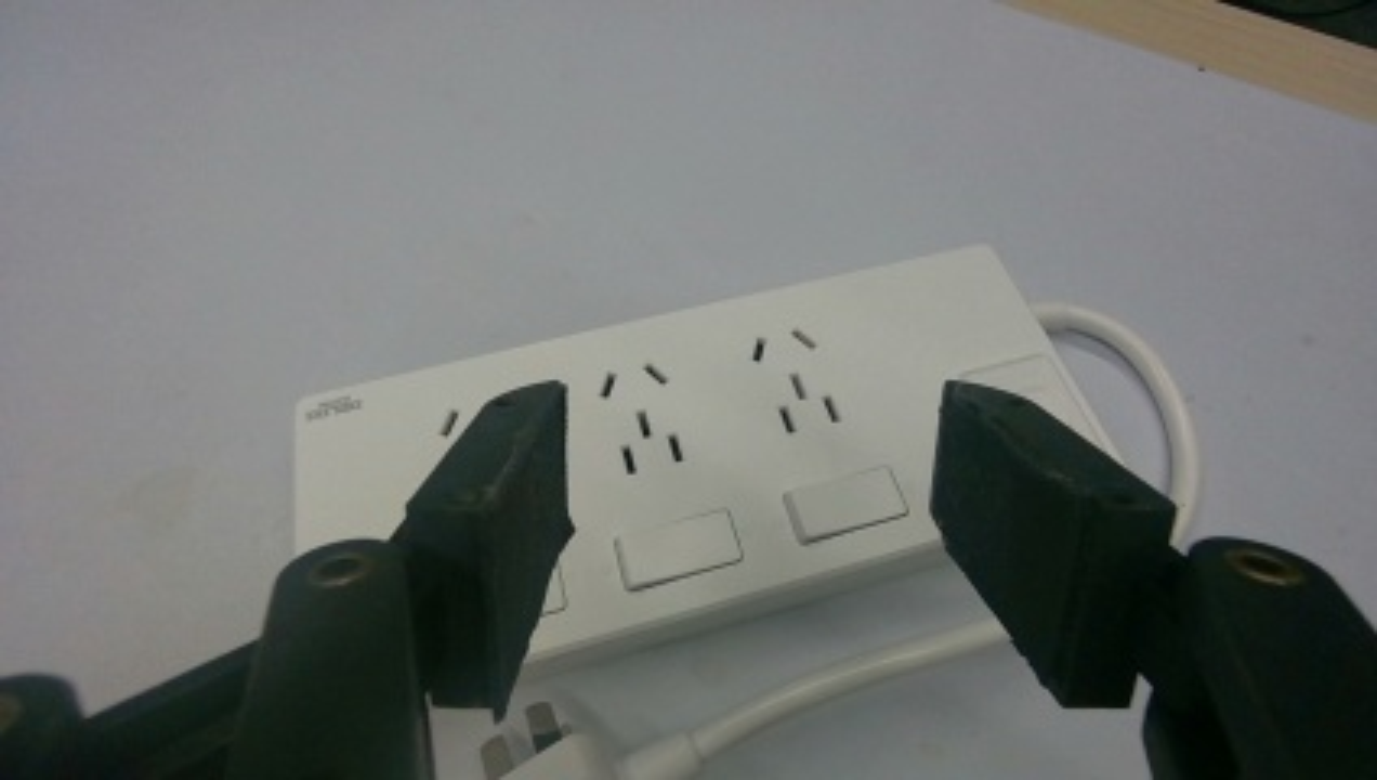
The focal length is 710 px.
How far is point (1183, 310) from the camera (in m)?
0.237
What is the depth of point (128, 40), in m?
0.315
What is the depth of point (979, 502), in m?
0.091
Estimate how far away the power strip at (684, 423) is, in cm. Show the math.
Real size ≈ 8.7 cm
Endpoints: (660, 315), (730, 619)
Size in pixels = √((730 - 660)² + (619 - 315)²) = 312 px
Distance from the camera = focal length · real size / size in pixels = 710 · 8.7 / 312 = 19.8 cm
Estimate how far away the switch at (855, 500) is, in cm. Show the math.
Real size ≈ 2.9 cm
Endpoints: (790, 519), (896, 489)
Size in pixels = √((896 - 790)² + (519 - 489)²) = 110 px
Distance from the camera = focal length · real size / size in pixels = 710 · 2.9 / 110 = 18.7 cm
